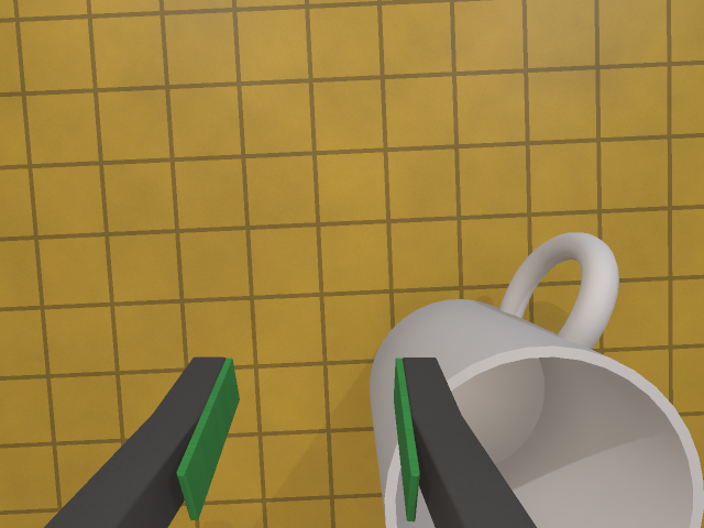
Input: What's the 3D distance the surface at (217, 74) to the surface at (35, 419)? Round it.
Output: Just about 0.19 m.
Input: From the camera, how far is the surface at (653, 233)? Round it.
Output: Depth: 0.20 m.
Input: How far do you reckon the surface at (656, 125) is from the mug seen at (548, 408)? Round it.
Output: Approximately 0.14 m.
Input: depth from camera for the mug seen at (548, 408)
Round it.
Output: I'd estimate 0.19 m.
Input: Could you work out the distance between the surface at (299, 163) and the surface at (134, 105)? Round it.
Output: roughly 0.08 m
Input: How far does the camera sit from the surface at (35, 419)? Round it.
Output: Close to 0.20 m.
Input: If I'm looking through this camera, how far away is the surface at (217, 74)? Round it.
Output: Close to 0.19 m.
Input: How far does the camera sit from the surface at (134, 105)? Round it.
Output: The surface at (134, 105) sits about 0.19 m away.
